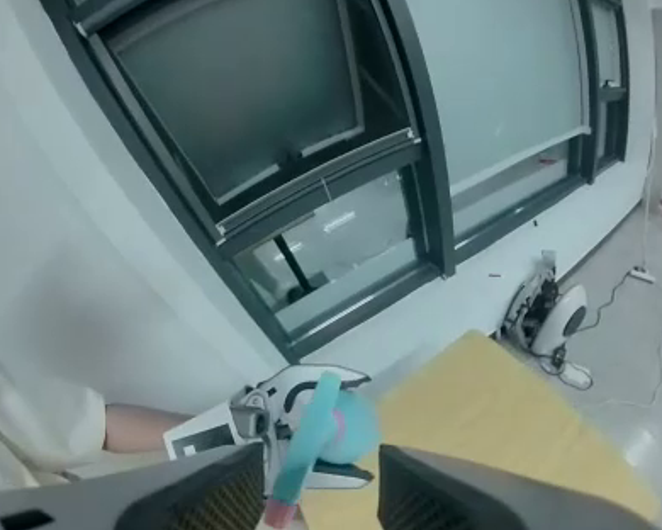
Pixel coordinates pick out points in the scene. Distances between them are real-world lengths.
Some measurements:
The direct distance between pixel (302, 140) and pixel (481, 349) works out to 107.2 cm.
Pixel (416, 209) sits 129.8 cm from the camera.
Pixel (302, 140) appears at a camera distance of 113.6 cm.
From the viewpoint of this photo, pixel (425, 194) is 117.2 cm away.
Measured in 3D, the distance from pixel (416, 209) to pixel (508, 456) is 114.0 cm.
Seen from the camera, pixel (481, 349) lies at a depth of 57.7 cm.
